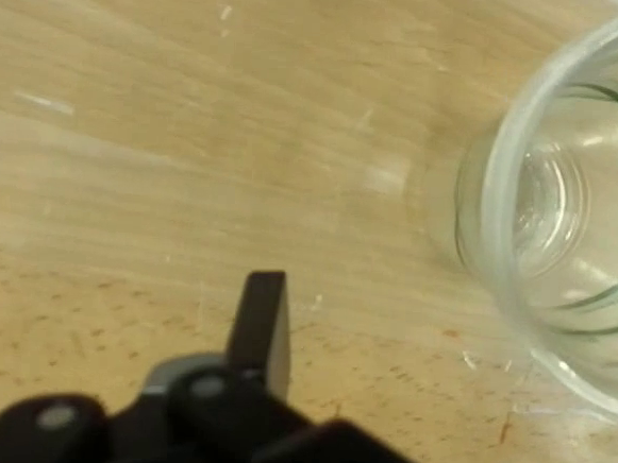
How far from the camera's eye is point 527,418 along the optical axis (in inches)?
10.93

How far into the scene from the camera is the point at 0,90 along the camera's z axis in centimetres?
25.3

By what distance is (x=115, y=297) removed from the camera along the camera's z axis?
0.258 m

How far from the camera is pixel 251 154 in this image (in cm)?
26.2

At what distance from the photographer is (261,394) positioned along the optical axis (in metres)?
0.106

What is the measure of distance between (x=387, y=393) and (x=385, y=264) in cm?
4.5

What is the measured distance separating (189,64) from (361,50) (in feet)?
0.185

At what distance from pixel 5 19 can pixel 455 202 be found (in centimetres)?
15.4

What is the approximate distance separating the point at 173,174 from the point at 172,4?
5.4cm

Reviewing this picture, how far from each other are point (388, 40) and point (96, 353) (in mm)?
141

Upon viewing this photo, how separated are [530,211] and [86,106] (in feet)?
0.500

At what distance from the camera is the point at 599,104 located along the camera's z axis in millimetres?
264

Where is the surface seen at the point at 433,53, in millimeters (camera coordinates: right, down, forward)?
(43, -61, 269)

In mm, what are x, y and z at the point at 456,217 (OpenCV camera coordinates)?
(52, -5, 271)

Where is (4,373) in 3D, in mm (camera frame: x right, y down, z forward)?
(-95, 45, 255)

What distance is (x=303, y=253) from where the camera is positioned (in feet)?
0.870

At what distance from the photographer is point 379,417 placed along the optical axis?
0.889 ft

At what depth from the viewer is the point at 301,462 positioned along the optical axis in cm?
8.7
